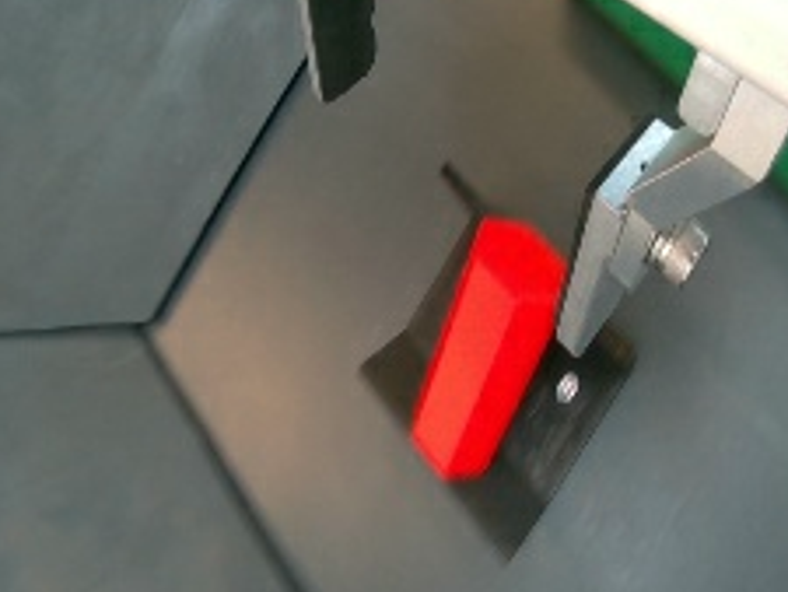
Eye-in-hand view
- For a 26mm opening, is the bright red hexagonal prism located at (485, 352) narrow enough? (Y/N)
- N.
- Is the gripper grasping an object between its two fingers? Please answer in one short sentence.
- No, the gripper's fingers are apart and are not grasping anything.
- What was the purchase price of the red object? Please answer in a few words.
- Cannot tell from the photo.
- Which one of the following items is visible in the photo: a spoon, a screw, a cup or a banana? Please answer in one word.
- Screw
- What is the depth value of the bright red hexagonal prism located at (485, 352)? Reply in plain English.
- Roughly 258mm.
